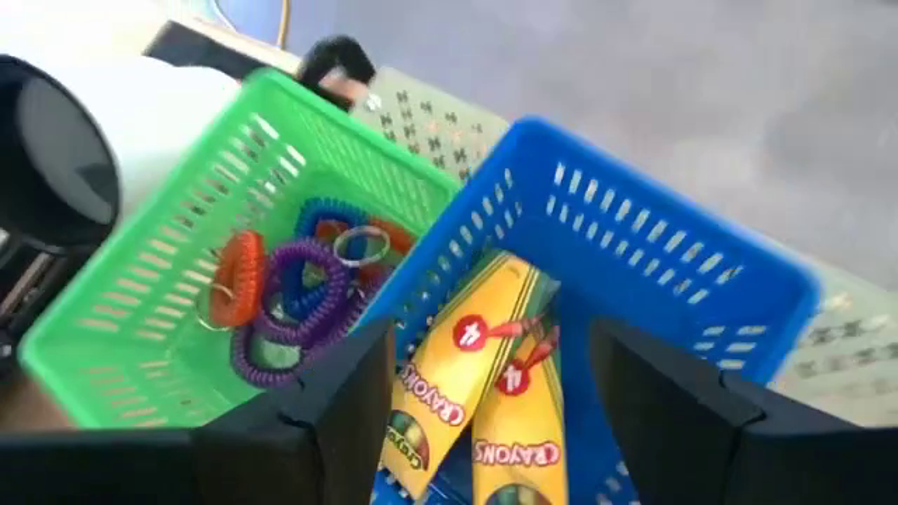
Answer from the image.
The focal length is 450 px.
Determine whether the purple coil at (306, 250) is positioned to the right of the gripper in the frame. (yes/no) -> no
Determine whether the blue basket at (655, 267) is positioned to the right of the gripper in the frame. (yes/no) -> yes
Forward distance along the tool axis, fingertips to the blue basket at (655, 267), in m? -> 0.072 m
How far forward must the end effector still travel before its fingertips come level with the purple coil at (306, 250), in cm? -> 8.7 cm
